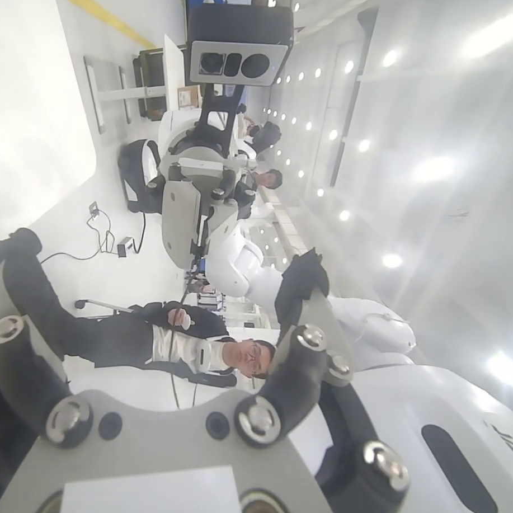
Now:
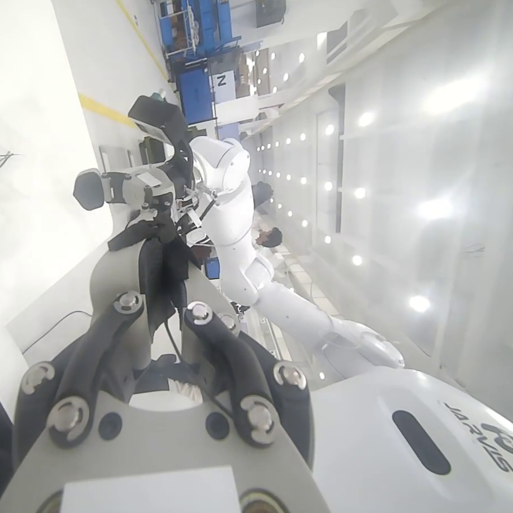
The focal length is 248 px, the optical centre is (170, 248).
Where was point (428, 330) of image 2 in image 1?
[392, 285]
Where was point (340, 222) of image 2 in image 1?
[336, 176]
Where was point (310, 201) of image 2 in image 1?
[311, 150]
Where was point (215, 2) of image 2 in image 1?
out of view
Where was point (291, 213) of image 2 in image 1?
[289, 161]
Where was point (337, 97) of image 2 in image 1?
[366, 25]
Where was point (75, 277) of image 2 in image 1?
[55, 217]
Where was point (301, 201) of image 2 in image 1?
[301, 149]
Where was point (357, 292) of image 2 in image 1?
[336, 247]
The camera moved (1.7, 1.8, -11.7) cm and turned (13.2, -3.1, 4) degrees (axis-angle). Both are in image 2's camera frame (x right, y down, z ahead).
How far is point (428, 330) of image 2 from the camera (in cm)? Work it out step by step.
Same point in image 1: (392, 285)
Lens distortion: small
Corrected for the turn = (392, 285) rotated by (-13.2, 3.1, -4) degrees = (436, 332)
Parallax in x = 436 - 428 = 8 px, too small to triangulate
Depth ≈ 389.1 cm
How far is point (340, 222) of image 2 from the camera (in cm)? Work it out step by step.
Same point in image 1: (336, 176)
Lens distortion: small
Corrected for the turn = (336, 176) rotated by (-13.2, 3.1, -4) degrees = (345, 222)
Parallax in x = 345 - 340 = 5 px, too small to triangulate
Depth ≈ 542.8 cm
